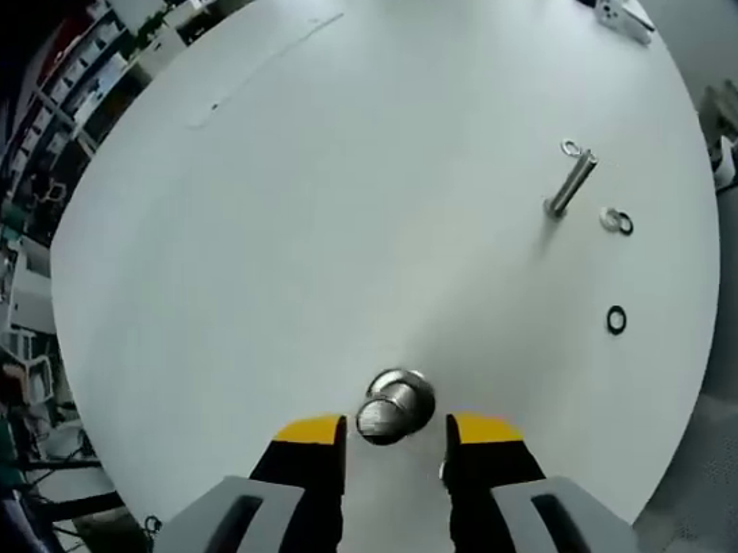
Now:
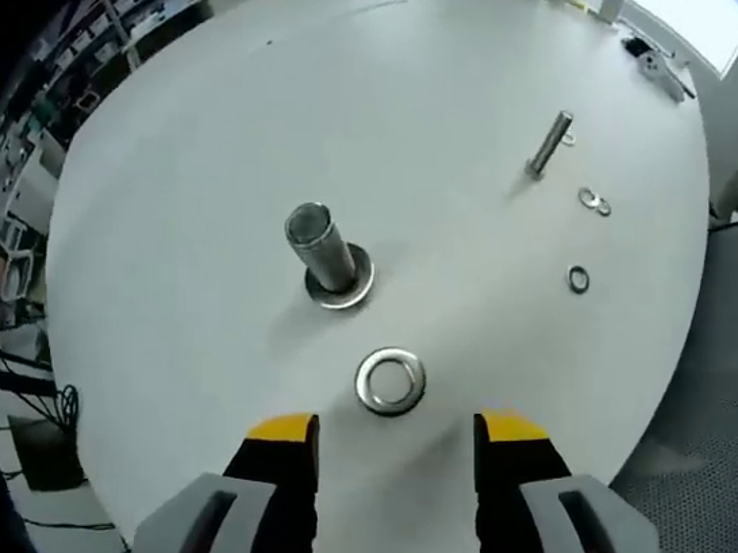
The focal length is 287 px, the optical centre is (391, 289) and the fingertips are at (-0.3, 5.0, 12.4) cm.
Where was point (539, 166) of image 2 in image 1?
[561, 206]
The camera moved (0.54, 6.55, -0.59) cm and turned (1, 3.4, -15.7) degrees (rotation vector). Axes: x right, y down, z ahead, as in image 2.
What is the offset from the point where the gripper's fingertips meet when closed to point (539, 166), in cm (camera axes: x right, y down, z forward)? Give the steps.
Match in image 1: (561, 206)
Lens distortion: too large to triangulate
Depth by eye ~ 17.0 cm
Right of the camera ~ 10.5 cm
Down from the camera ~ -8.6 cm
Offset = (right, down, depth) - fingertips = (10.5, -8.6, 17.0) - (-0.3, 5.0, 12.4) = (10.8, -13.6, 4.6) cm
If I closed now, would that point be between the fingertips? no
